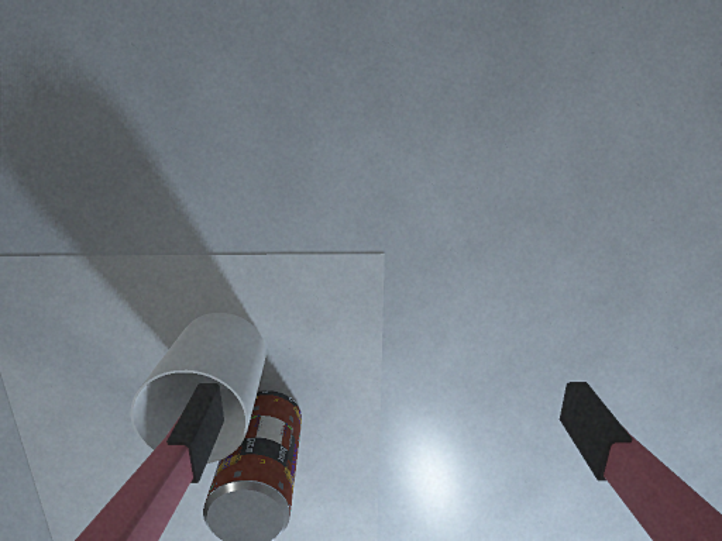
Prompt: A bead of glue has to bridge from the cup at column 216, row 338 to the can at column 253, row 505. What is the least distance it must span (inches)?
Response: 0.4 in.

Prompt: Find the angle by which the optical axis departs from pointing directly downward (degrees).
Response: 20°.

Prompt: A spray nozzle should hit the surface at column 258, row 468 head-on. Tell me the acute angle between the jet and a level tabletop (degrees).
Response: 0°.

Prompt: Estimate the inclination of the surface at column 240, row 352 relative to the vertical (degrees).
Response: 1°.

